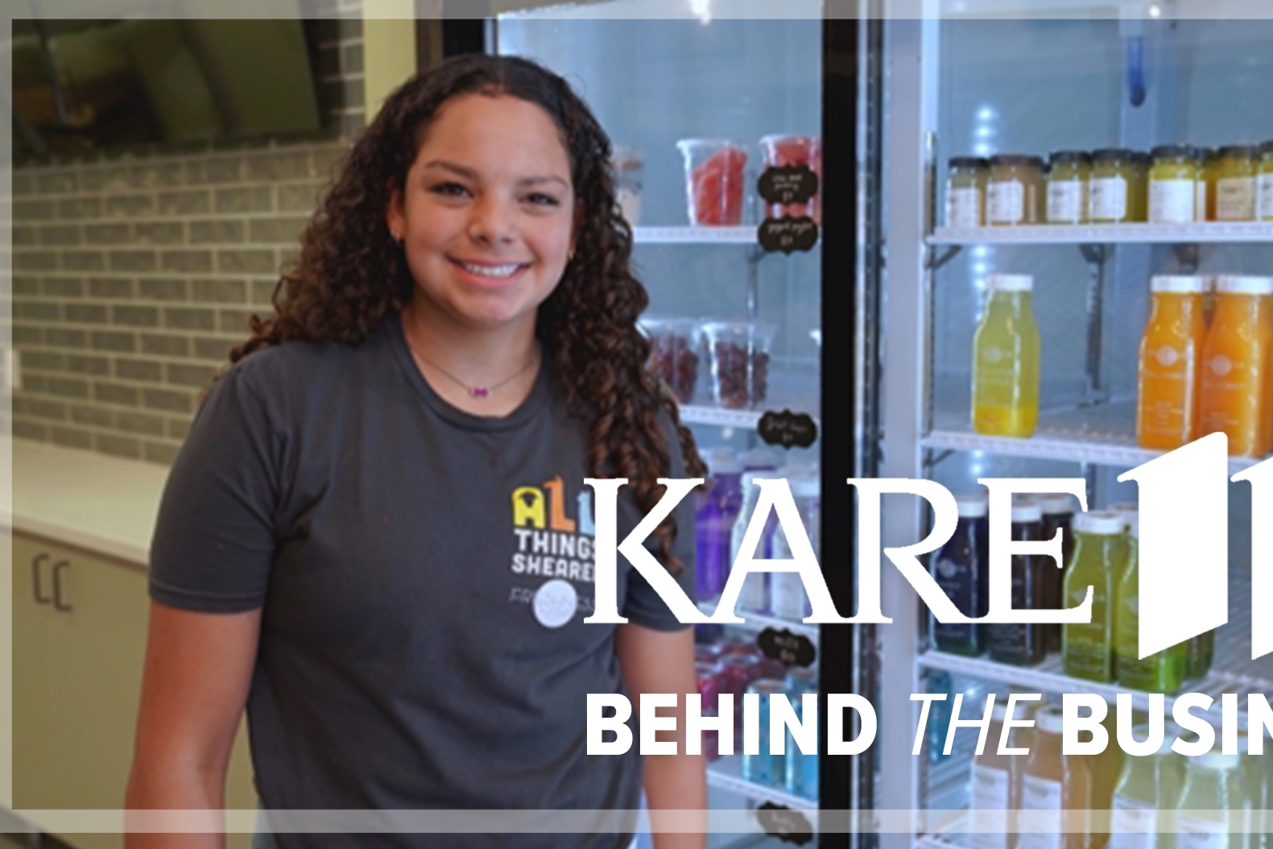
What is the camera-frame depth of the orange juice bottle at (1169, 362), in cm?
208.6
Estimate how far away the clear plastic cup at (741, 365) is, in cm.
254.1
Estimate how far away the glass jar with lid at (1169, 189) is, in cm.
202.3
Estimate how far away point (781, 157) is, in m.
2.395
